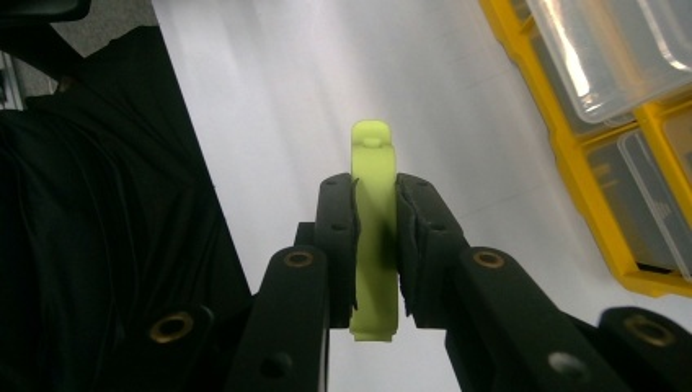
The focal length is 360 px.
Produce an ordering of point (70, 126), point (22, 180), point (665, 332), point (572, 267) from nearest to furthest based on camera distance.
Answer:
1. point (665, 332)
2. point (572, 267)
3. point (22, 180)
4. point (70, 126)

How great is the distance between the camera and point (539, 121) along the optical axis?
1.166ft

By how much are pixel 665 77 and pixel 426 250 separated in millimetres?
251

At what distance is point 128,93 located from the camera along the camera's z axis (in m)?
0.439

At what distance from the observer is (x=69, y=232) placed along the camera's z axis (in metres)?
0.379

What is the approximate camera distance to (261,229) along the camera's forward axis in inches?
14.70

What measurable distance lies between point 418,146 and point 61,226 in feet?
1.277

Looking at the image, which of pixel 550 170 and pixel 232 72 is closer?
pixel 550 170

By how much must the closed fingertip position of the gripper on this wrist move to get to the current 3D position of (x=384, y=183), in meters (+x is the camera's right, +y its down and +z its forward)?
(0.002, -0.010, -0.011)

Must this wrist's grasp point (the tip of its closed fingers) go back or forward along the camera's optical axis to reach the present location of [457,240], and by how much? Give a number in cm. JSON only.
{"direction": "back", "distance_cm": 3.6}

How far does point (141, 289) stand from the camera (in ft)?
1.378

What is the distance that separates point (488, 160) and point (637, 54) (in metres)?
0.146

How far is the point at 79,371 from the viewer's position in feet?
1.253

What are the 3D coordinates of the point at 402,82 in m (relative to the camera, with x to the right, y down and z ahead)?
(0.060, -0.119, 0.372)

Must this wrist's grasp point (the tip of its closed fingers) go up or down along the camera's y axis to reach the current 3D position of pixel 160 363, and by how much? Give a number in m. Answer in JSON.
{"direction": "down", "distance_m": 0.017}

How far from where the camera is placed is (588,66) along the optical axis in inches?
10.36

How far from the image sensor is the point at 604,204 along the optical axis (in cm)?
31.9

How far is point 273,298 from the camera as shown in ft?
0.201

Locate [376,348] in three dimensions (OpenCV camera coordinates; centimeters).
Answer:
(3.1, 15.4, 35.6)

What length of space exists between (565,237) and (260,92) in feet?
1.135

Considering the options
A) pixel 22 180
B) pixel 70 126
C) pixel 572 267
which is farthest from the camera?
pixel 70 126

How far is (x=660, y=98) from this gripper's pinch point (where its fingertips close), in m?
0.244

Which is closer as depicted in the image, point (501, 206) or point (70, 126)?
point (501, 206)

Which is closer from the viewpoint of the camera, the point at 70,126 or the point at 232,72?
the point at 232,72

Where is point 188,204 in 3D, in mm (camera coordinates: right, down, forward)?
(-196, 12, 443)

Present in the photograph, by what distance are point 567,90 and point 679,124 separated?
9.2cm

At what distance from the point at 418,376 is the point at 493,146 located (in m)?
0.243
